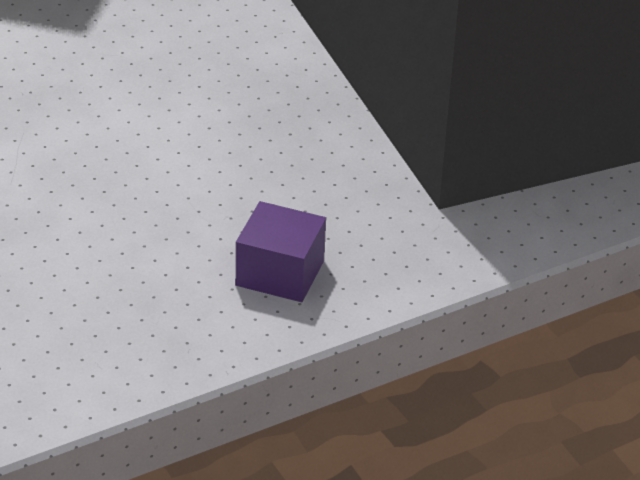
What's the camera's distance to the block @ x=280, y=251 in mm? 742 millimetres.
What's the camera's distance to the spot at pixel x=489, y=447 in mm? 1582 millimetres.
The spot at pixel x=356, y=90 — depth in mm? 858 millimetres.
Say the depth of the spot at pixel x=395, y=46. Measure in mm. 803 millimetres.
